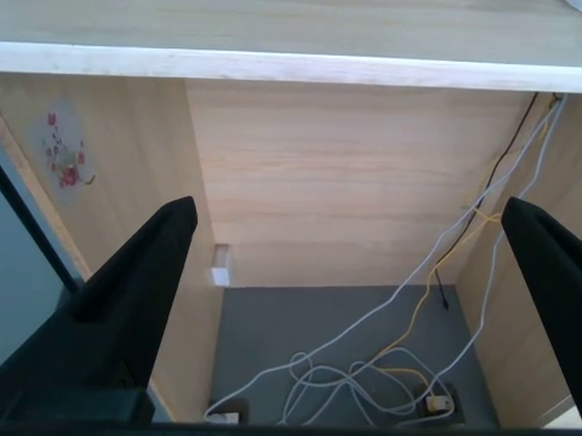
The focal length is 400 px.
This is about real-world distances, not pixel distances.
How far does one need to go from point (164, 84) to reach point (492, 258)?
0.86 m

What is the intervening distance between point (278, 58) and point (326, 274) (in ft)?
3.33

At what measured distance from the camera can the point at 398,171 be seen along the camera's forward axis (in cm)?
93.2

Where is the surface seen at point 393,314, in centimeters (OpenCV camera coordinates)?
(30.3, 28.4, 117.8)

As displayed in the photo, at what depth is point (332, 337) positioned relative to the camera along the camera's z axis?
1136mm

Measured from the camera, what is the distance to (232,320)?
1.16 m

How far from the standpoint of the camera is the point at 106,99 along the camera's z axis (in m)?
0.46

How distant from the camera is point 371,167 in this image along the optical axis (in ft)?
3.04

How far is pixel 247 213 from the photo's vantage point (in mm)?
1025

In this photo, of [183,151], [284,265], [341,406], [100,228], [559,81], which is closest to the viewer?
[559,81]

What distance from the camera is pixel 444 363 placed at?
3.547ft

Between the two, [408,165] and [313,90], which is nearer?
[313,90]

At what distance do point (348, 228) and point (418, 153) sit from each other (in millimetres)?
278

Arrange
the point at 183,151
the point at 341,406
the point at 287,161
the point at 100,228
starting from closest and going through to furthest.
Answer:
the point at 100,228
the point at 183,151
the point at 287,161
the point at 341,406

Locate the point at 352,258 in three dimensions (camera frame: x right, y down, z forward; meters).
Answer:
(0.178, 0.117, 1.162)

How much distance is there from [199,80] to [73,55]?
55.4 cm

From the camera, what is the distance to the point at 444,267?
1.17m

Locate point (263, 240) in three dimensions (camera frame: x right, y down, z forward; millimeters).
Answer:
(-69, 60, 1096)

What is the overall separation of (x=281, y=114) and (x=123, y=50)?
601mm

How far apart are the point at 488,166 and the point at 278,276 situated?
2.119ft

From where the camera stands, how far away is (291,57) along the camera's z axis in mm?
239

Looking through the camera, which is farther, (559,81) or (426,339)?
(426,339)

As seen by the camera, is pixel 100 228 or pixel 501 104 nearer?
pixel 100 228
